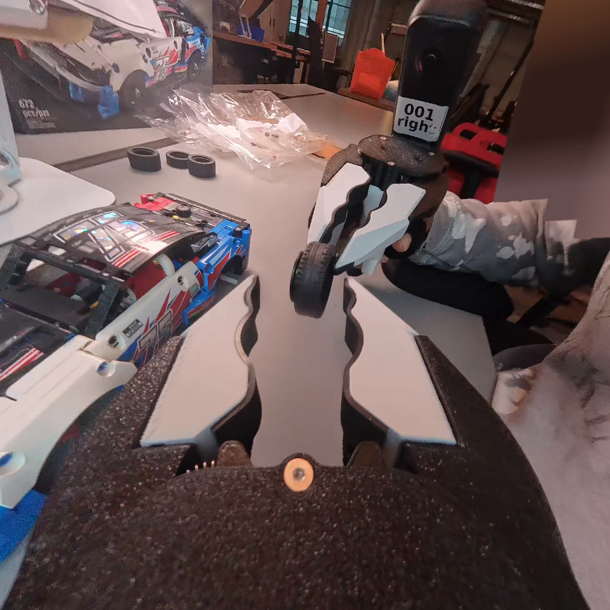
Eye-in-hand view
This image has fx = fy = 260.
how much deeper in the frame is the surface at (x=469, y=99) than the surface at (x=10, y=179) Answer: approximately 2.036 m
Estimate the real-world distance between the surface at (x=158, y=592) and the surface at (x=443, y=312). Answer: approximately 0.343 m
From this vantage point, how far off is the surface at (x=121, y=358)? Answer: approximately 0.158 m
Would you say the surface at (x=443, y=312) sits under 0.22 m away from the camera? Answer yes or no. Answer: no
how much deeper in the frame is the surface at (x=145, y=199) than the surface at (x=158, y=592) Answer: approximately 0.232 m
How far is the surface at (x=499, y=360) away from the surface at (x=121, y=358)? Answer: approximately 0.385 m
